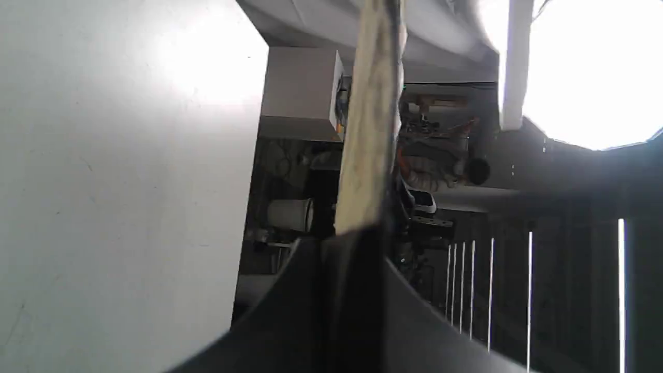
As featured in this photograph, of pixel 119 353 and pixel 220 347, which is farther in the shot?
pixel 119 353

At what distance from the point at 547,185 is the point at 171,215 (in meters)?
4.755

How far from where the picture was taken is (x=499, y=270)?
16.825ft

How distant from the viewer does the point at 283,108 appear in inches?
93.64

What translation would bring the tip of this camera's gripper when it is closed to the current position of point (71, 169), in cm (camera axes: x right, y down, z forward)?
(-22.7, -2.0, 29.4)

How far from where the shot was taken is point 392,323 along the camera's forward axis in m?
0.076

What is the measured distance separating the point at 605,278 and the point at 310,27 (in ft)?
11.253

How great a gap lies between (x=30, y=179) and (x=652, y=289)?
3.994 m

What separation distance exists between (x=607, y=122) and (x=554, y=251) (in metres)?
3.066

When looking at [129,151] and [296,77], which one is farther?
[296,77]

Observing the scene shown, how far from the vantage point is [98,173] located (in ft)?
1.475

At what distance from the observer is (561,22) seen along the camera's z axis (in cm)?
203.4

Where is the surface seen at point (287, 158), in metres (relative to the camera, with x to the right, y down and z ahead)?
(-0.308, -0.004, 3.722)

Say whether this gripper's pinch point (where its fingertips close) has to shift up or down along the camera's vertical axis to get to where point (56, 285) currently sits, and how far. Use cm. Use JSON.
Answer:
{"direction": "down", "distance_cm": 8.0}

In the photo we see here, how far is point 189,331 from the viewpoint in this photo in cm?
65.7

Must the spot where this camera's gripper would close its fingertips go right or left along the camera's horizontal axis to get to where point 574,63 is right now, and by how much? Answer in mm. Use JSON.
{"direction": "right", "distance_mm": 1105}

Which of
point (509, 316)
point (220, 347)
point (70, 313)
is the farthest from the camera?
point (509, 316)

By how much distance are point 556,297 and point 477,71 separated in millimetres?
3126

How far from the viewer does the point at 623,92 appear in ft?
6.949

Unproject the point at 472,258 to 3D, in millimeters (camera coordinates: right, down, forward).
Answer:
(1621, 1105, 5205)

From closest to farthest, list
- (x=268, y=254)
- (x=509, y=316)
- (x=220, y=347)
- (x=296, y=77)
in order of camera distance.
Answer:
(x=220, y=347) < (x=296, y=77) < (x=268, y=254) < (x=509, y=316)

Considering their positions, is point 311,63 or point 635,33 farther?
point 311,63

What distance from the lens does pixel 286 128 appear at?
8.455 ft

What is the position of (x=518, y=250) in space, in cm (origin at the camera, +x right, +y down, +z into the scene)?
(210.7, 99.7, 513.7)

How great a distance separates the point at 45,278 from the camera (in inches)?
15.56

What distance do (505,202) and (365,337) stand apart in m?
5.243

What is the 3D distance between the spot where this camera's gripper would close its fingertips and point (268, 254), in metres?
3.392
